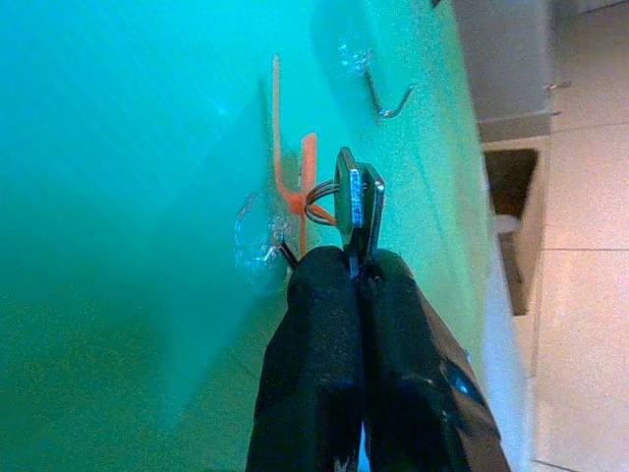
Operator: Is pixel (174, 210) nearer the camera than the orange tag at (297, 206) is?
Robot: Yes
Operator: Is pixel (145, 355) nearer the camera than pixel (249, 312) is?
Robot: Yes
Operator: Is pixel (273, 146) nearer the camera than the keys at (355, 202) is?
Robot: No
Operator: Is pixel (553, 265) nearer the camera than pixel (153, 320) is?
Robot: No
